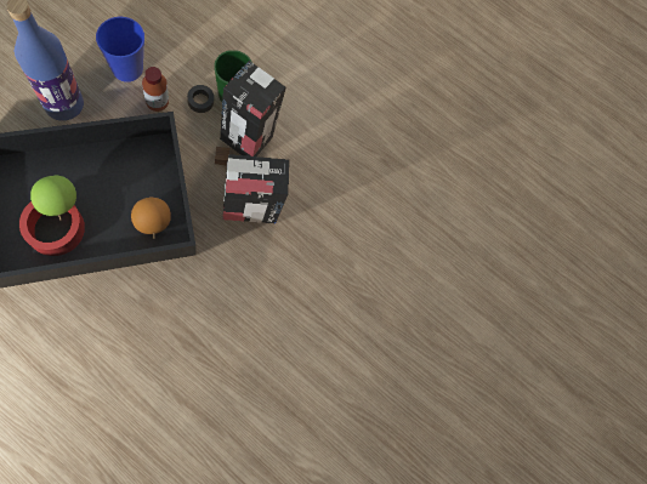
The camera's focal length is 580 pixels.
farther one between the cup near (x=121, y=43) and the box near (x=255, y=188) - The cup
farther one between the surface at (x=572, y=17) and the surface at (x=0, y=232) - The surface at (x=572, y=17)
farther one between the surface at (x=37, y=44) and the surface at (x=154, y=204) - The surface at (x=154, y=204)
